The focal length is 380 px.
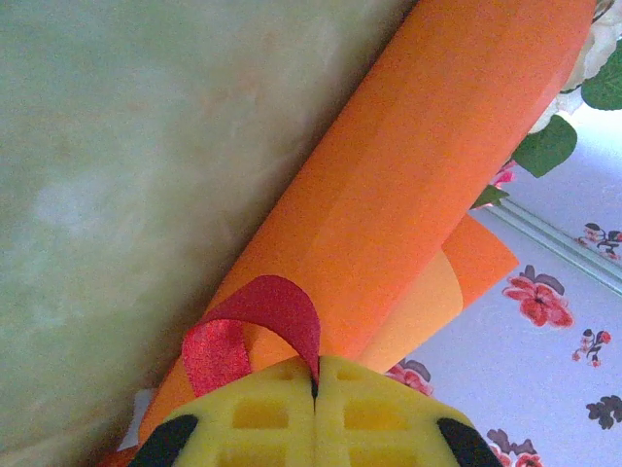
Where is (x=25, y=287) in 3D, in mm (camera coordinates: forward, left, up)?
(91, 69, -13)

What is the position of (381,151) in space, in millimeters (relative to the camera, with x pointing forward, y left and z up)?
(129, -24, 28)

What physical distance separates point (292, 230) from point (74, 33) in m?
0.083

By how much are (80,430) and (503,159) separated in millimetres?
200

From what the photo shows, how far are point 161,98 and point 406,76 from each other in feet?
0.272

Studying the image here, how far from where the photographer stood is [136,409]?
0.594 feet

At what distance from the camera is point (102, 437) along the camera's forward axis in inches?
6.78

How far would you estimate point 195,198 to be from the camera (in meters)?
0.121

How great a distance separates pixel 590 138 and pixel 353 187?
42.1 cm

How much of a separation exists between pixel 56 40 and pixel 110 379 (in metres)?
0.126

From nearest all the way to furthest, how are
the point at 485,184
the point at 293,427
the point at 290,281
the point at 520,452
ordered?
1. the point at 293,427
2. the point at 290,281
3. the point at 485,184
4. the point at 520,452

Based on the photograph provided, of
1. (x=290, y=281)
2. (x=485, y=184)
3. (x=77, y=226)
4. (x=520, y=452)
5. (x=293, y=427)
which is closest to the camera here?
(x=293, y=427)

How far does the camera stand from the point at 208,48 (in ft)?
0.296

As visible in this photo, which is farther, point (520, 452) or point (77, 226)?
point (520, 452)

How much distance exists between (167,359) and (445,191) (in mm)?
141

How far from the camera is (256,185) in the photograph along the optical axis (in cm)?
14.4

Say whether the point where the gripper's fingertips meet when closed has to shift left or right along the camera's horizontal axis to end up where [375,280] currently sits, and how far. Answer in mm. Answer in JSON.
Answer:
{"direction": "right", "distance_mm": 22}

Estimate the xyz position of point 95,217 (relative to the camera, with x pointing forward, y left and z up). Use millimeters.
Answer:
(95, 54, 4)

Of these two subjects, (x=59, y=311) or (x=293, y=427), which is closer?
(x=293, y=427)

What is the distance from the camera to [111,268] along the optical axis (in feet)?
0.362

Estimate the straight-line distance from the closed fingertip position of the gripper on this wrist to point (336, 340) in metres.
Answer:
0.040

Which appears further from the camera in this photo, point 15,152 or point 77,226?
point 77,226

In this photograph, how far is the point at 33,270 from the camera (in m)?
0.090

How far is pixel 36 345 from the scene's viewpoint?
10.6cm

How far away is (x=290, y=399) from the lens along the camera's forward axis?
0.230ft

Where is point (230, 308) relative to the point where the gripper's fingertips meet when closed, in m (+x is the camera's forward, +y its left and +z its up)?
(0.005, 0.022, 0.010)

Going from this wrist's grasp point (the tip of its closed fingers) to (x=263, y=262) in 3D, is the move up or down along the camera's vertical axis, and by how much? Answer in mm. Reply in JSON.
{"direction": "up", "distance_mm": 20}
